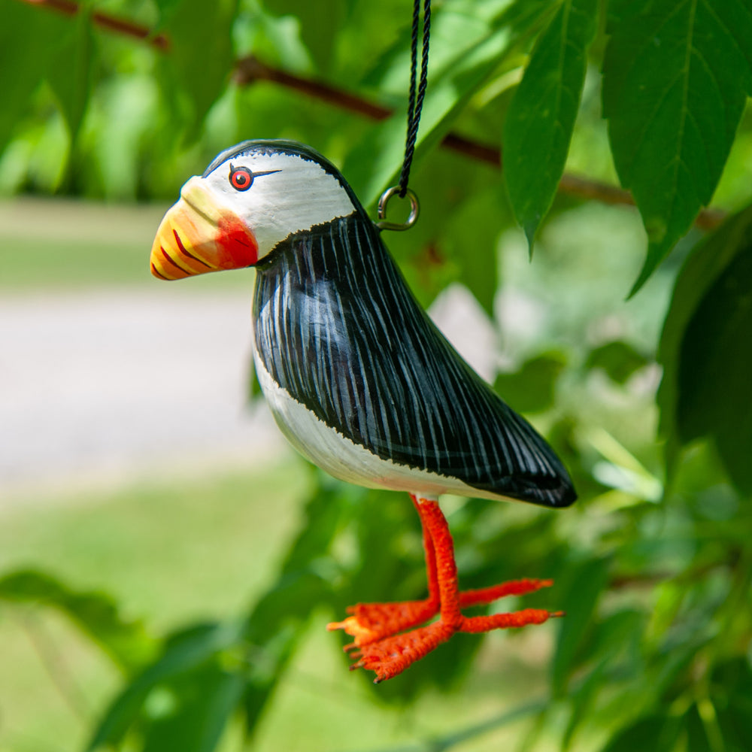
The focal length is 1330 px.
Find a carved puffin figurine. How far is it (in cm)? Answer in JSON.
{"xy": [362, 373], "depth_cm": 24.6}
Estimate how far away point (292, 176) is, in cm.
25.1
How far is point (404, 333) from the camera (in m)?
0.25
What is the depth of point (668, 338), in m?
0.32
